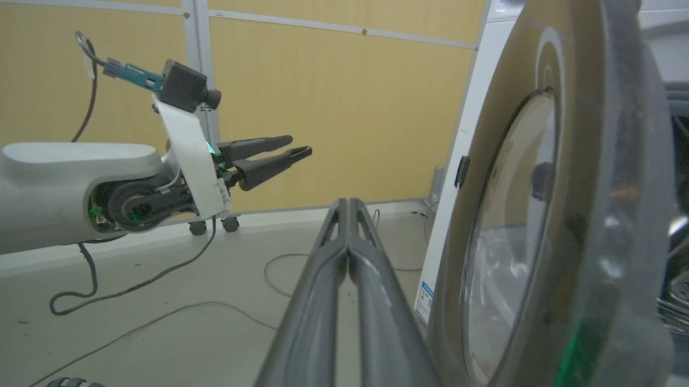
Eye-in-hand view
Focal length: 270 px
The spot at (x=368, y=151) — depth? Use inches.

45.2 in

Guess how far the spot at (x=374, y=83) is from the lens. Use inches.

40.2 in

From this vantage point, how far off is the spot at (x=281, y=18)? Use inches.

32.3 in

what's the real distance the spot at (x=368, y=151) to the spot at (x=275, y=74)
Use inches.

19.0 in

